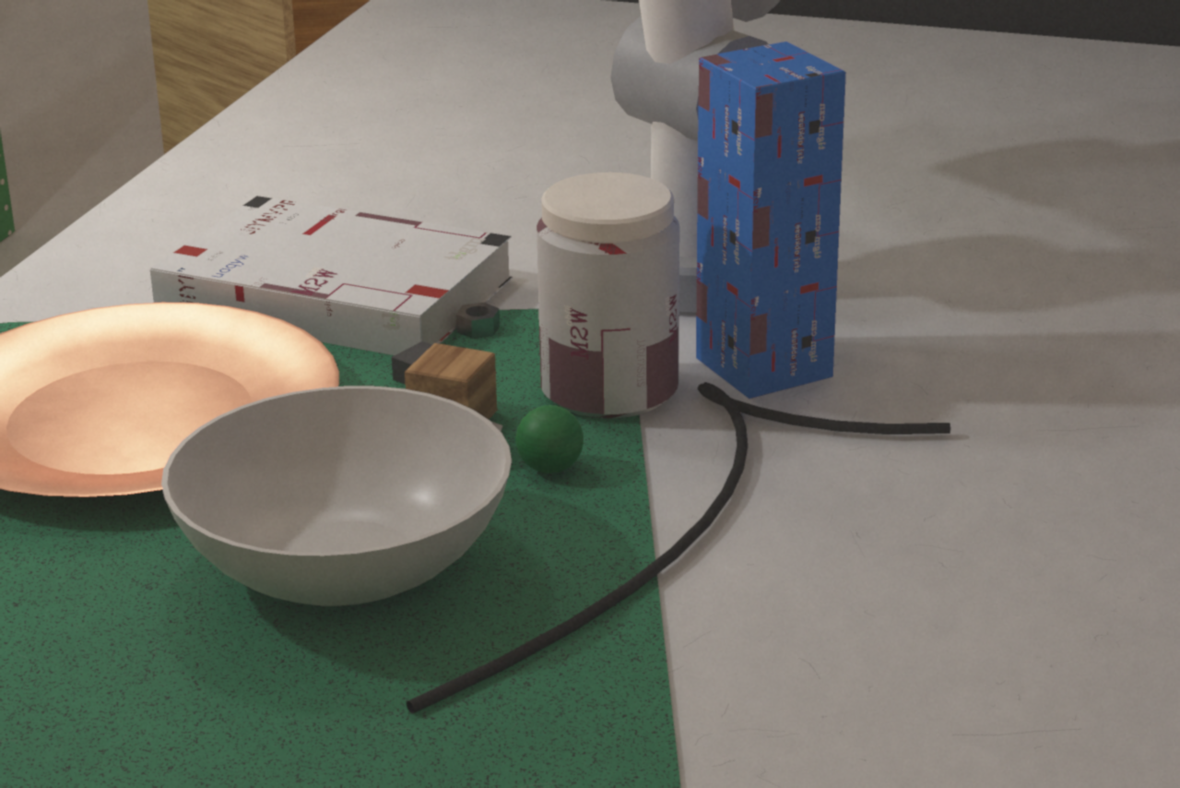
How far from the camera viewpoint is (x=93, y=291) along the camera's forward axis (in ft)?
5.026

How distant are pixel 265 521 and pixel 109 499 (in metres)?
0.107

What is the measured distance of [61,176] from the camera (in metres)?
3.385

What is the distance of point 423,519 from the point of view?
4.018ft

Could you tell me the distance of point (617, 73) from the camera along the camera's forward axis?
4.780 ft

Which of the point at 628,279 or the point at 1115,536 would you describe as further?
the point at 628,279

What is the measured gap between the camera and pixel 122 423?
4.396 feet

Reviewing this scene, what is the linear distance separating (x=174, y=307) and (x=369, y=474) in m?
0.273

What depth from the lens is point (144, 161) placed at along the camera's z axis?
3.437m

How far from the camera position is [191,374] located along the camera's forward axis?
139.9 centimetres

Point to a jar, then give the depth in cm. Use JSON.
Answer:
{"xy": [608, 294], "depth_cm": 130.2}

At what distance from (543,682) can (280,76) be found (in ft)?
3.203

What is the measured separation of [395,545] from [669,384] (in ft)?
1.005

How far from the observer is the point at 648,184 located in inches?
52.56

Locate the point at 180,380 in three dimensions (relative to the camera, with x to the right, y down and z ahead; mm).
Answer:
(-261, -9, 1391)

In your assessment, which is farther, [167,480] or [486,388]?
[486,388]

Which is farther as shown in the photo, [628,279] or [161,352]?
[161,352]

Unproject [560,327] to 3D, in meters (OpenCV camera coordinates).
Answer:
(-0.018, -0.041, 1.324)
